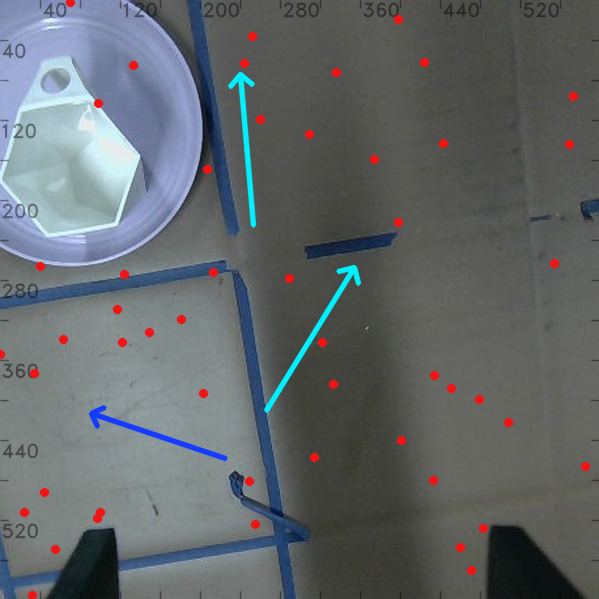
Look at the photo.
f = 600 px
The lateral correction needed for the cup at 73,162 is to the left.
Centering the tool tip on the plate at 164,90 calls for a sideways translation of 0.08 meters to the left.
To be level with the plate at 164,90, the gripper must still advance 0.32 meters.
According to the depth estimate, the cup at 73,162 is 0.43 meters from the camera.
